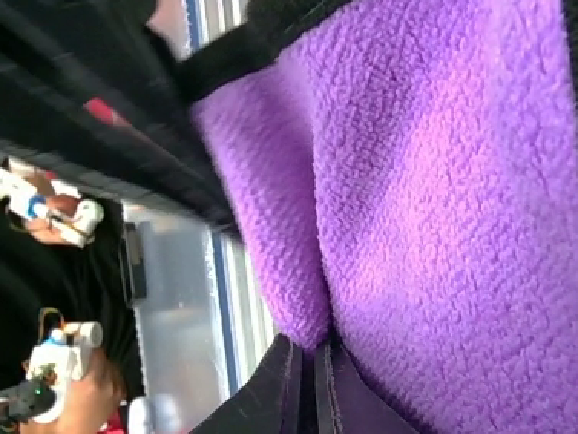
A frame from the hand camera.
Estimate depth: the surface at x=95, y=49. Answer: about 12.4 cm
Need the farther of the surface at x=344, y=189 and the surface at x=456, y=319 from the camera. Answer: the surface at x=344, y=189
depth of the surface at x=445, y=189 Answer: about 9.1 cm
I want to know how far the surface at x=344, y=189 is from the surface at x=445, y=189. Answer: about 2.5 cm
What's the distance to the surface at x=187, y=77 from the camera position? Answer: about 13.3 cm
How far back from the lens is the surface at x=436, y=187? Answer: about 9.3 cm
